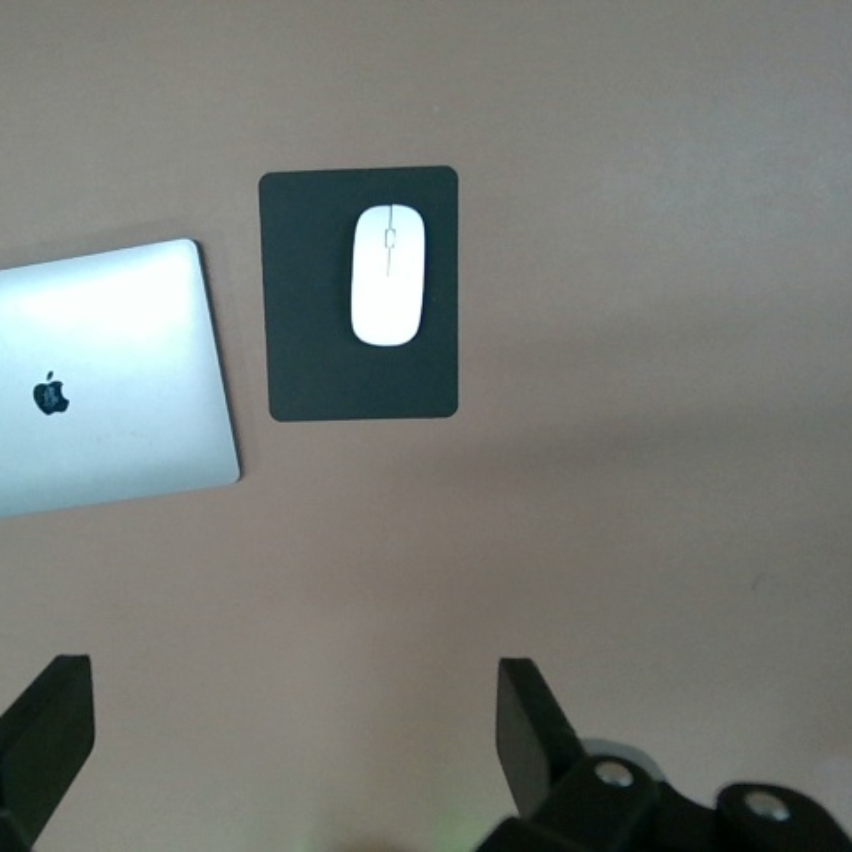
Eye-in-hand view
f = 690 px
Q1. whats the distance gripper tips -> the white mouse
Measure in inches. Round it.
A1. That's about 18 inches.

